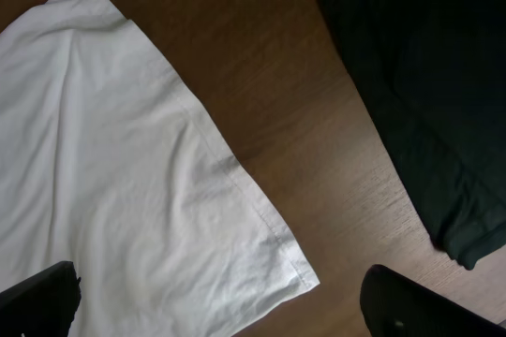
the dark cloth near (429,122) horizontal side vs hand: Right.
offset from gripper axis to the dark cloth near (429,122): Right 23 cm, down 2 cm.
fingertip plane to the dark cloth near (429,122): 26 cm.
